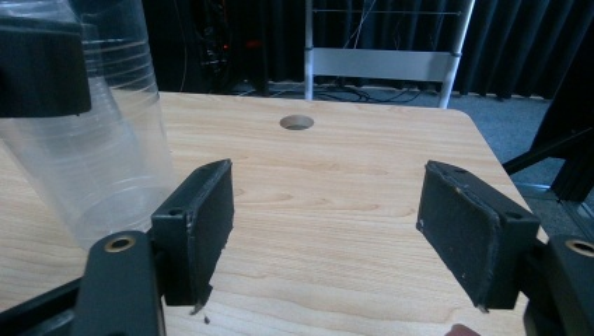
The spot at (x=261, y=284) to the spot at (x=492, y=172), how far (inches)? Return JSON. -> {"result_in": 10.8}
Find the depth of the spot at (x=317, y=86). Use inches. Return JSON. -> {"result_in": 86.2}
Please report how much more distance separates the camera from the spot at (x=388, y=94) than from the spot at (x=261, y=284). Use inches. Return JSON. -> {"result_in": 72.3}
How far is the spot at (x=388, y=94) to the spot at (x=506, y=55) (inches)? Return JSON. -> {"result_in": 28.3}
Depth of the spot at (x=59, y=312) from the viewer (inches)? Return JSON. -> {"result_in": 2.4}
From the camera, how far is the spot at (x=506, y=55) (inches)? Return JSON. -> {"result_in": 72.5}
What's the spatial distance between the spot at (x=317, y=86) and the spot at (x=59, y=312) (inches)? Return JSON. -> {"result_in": 87.7}
